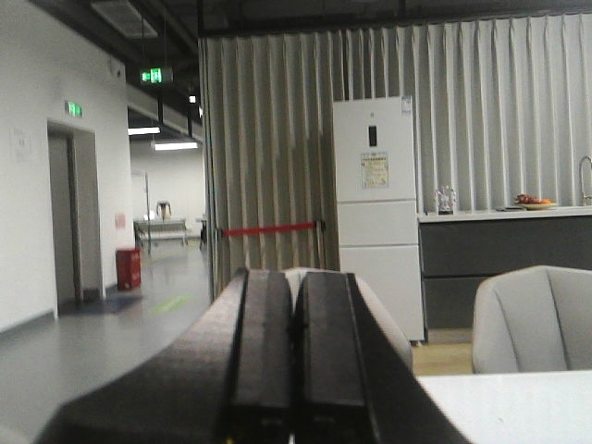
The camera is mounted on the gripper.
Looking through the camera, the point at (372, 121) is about three hundred thirty-two centimetres away.
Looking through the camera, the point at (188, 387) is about seven centimetres away.
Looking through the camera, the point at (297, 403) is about seven centimetres away.
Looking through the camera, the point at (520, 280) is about one hundred thirteen centimetres away.
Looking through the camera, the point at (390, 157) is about three hundred thirty-two centimetres away.
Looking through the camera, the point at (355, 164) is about three hundred thirty-five centimetres away.
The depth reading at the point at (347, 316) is nine centimetres.
